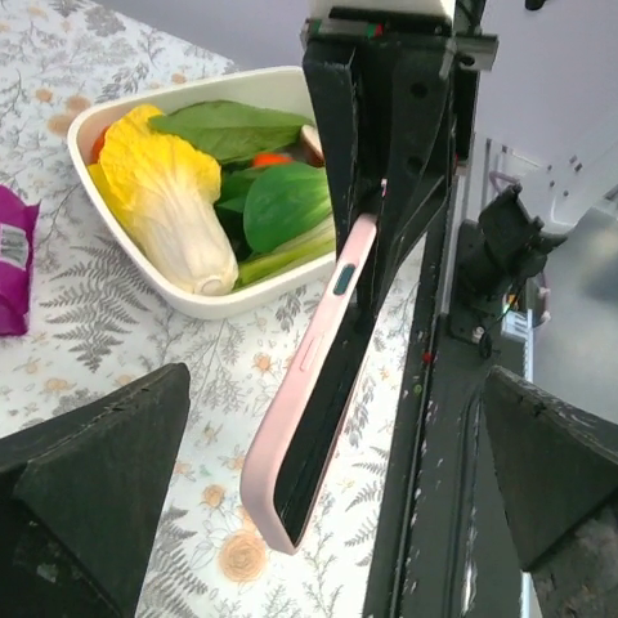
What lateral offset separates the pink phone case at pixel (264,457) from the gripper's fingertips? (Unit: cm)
Left by 2.3 cm.
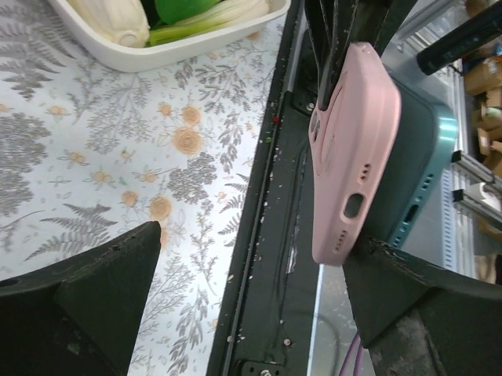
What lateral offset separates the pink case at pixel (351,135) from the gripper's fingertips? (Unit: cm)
Right by 3.4 cm.
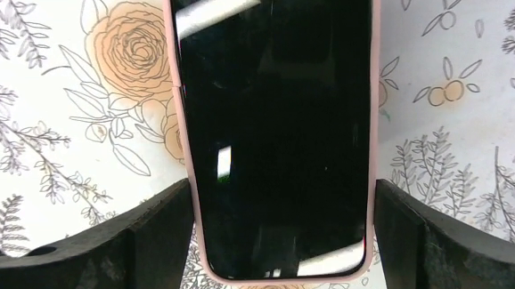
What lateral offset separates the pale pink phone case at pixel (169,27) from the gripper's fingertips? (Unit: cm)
Left by 3.9 cm.
